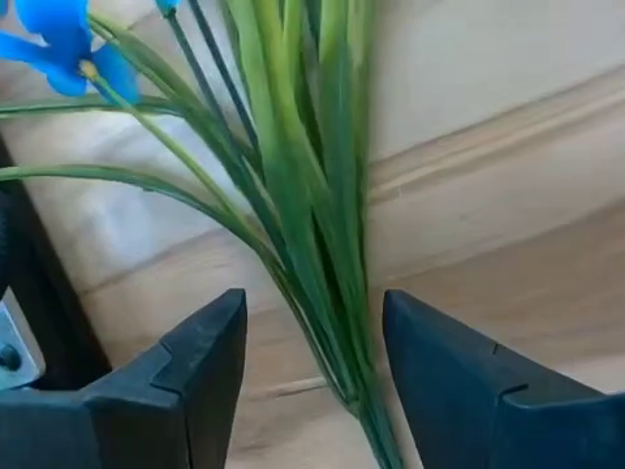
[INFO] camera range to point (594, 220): 105 millimeters.
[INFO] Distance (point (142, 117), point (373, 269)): 80 millimeters.
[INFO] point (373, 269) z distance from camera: 120 millimeters.
